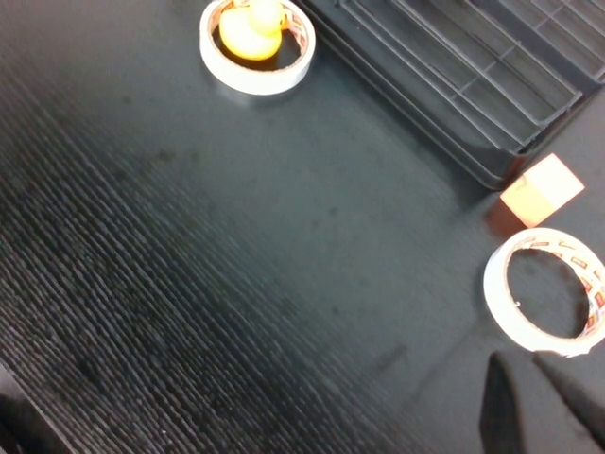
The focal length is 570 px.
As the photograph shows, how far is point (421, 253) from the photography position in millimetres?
428

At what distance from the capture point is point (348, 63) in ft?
1.592

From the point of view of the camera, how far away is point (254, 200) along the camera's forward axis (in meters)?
0.418

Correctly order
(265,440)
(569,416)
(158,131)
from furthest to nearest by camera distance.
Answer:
(158,131) > (265,440) > (569,416)

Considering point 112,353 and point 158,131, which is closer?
point 112,353

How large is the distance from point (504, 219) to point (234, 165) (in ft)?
0.707

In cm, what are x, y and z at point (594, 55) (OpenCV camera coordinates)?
(27.0, -17.0, 53.1)

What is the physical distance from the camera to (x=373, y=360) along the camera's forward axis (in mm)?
388

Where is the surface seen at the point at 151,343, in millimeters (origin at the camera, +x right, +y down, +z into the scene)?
(-94, 66, 363)

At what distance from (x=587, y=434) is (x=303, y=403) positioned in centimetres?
29.3

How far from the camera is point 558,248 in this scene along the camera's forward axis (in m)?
0.445

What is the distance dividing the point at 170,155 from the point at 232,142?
0.154 ft

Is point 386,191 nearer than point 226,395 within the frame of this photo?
No

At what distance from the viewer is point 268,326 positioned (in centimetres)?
38.2

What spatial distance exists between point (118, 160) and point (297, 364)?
190 mm

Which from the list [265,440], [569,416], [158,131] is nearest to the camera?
[569,416]

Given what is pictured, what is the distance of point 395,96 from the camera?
0.473m

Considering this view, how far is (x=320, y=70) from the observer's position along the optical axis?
477 mm

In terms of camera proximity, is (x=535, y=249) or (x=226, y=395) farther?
(x=535, y=249)

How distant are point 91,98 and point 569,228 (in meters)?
0.384

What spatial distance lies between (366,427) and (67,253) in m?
0.224

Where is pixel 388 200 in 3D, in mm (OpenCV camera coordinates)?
(67, -30, 441)

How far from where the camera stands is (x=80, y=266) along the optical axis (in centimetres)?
37.4
